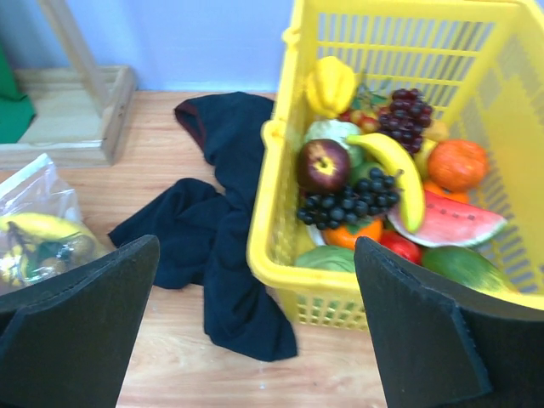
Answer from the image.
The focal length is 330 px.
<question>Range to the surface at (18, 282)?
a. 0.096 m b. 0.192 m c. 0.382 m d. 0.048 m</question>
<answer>c</answer>
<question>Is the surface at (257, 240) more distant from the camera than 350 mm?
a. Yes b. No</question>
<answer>b</answer>
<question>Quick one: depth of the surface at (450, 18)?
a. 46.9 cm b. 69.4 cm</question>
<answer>a</answer>
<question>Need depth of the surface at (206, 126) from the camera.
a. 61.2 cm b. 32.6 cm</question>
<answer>a</answer>
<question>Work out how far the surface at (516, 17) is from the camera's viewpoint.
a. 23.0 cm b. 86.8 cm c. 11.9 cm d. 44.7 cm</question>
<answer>d</answer>
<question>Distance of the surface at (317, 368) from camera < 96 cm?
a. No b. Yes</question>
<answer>b</answer>
